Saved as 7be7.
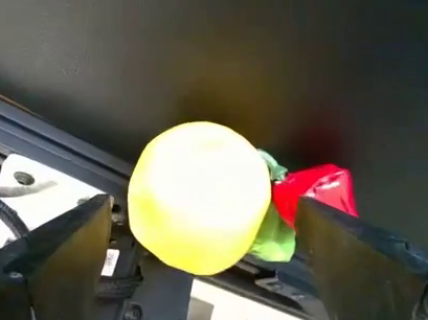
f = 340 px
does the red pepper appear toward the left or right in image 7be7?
Right
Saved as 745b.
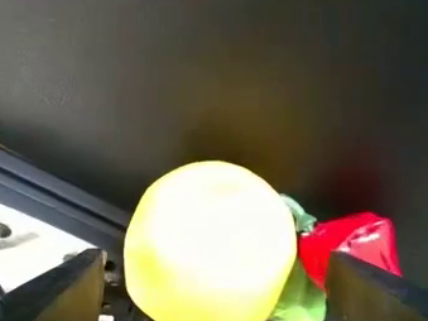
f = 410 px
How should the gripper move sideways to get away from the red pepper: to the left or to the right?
Left
